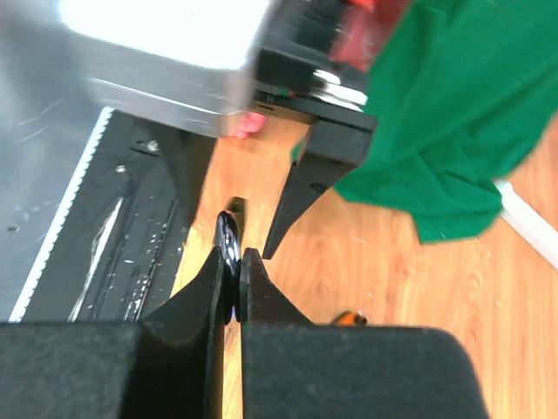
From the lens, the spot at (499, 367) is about 18.8 inches away.
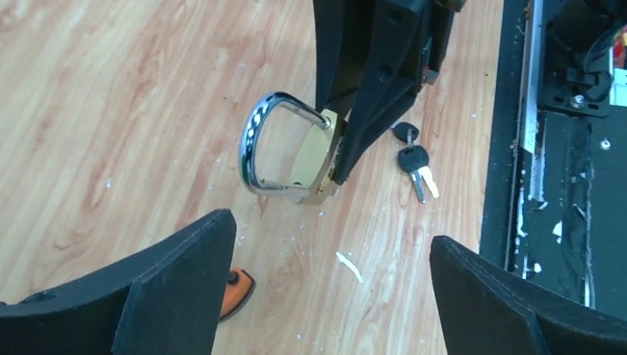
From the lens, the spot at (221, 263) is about 5.5 inches away.
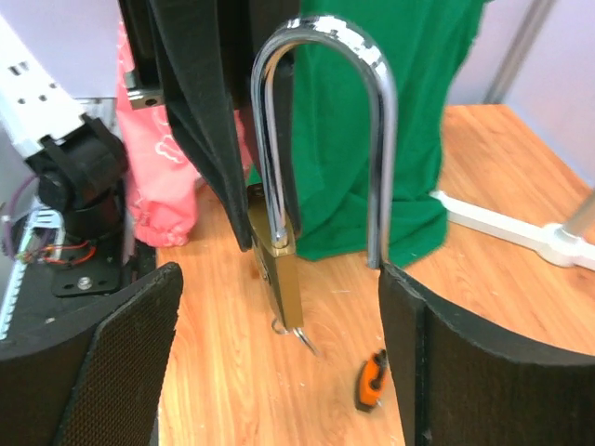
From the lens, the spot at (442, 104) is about 22.9 inches away.
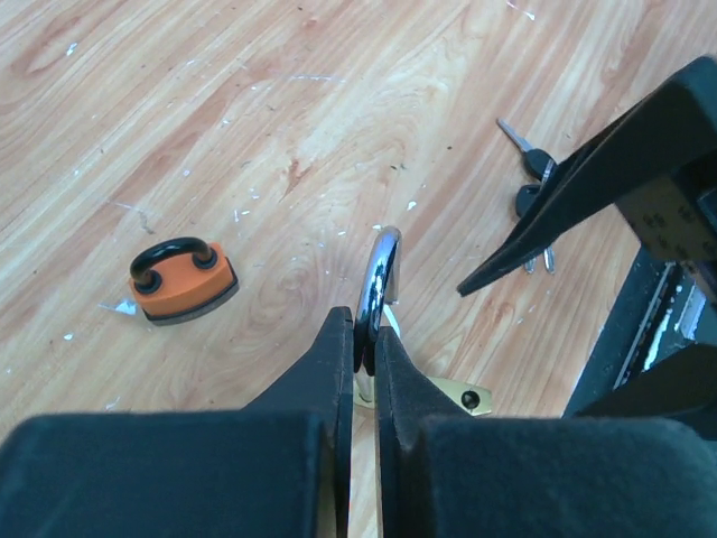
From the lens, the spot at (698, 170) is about 6.1 inches away.
